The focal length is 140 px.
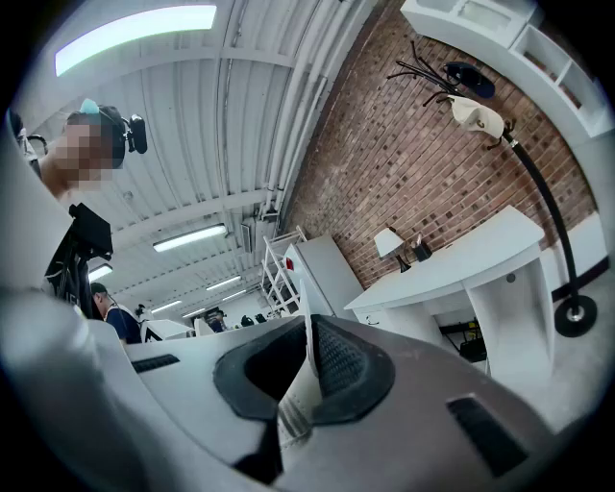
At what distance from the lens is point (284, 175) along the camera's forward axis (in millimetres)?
1962

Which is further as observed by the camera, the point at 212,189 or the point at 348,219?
the point at 212,189

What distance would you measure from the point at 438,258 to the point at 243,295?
631.3cm

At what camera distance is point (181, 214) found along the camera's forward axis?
189.1cm

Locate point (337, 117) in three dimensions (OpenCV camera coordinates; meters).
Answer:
(0.302, -1.331, 1.196)

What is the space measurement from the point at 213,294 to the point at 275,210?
4.729 meters

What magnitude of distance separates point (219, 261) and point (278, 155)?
363.9 centimetres

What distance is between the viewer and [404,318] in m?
0.855

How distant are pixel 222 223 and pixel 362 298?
2442mm

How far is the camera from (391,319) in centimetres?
82.1

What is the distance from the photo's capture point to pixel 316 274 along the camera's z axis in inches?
60.69

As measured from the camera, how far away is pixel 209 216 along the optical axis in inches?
95.45

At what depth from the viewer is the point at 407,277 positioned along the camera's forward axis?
87.7 centimetres

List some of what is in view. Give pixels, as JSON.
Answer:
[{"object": "thin white strap", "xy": [298, 398]}]

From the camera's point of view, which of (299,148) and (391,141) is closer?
(391,141)

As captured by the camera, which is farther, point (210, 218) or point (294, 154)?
point (210, 218)

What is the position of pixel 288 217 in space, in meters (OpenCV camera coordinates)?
(-0.400, -0.582, 2.888)

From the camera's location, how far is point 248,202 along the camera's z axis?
2453 mm
